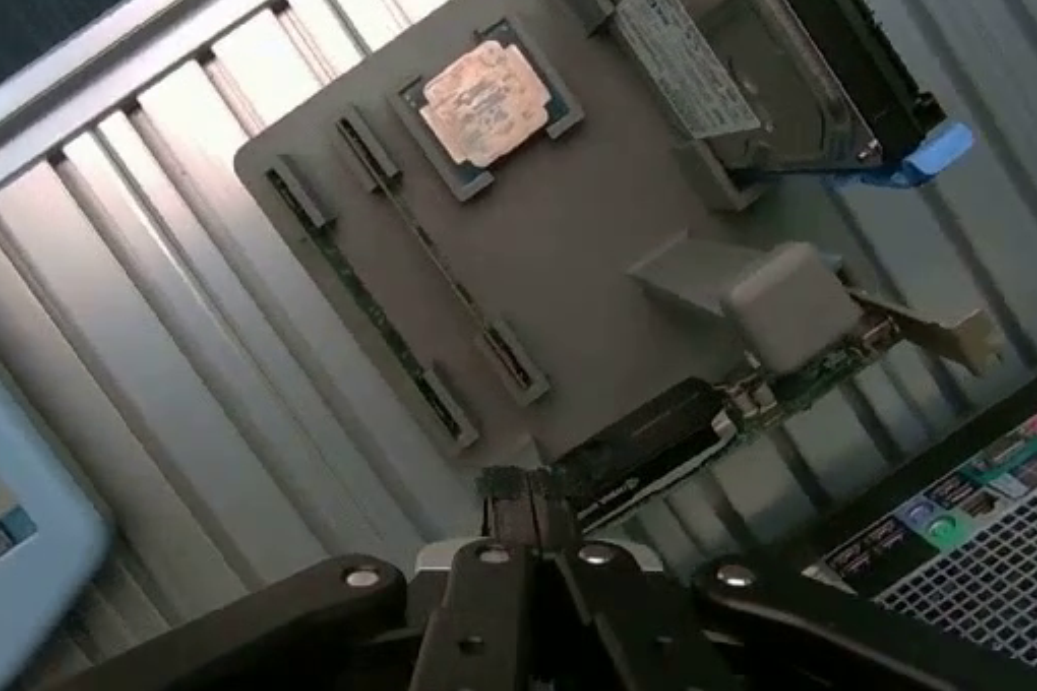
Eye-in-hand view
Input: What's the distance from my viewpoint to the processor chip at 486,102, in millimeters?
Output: It's 335 mm away.
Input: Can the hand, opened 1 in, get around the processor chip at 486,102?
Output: no
